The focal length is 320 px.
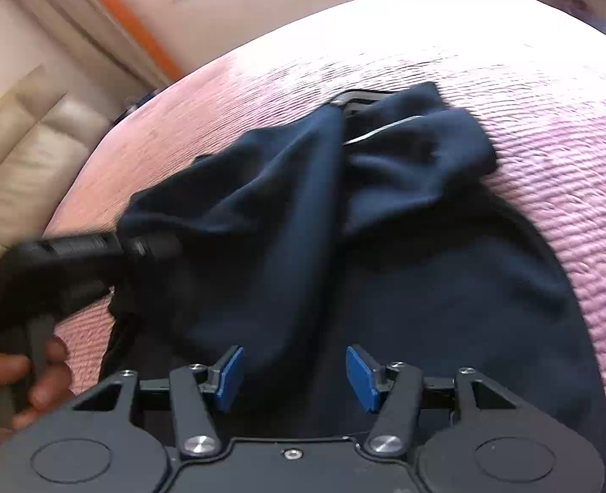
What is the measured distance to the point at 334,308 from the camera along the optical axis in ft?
0.816

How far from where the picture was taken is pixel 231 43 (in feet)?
5.093

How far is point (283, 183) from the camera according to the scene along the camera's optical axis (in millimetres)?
282

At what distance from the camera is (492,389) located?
0.073 m

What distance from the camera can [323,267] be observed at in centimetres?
24.9

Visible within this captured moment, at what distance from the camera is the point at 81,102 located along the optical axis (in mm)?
1240

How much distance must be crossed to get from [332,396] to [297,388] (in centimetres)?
3.0

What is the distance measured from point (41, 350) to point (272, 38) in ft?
3.748

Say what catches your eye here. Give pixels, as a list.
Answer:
- beige padded headboard (27, 157)
- bed cover (547, 105)

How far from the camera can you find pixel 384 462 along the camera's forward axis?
49 millimetres

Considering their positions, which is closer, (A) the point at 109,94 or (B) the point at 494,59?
(B) the point at 494,59

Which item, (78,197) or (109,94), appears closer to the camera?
(78,197)

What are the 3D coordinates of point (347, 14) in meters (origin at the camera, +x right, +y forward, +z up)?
(0.143, 0.812, 0.747)

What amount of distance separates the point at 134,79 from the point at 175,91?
2.685ft

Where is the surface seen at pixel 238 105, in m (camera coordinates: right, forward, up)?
(-0.142, 0.653, 0.318)

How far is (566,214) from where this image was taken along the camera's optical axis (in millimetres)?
204

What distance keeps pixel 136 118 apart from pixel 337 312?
51.73 inches
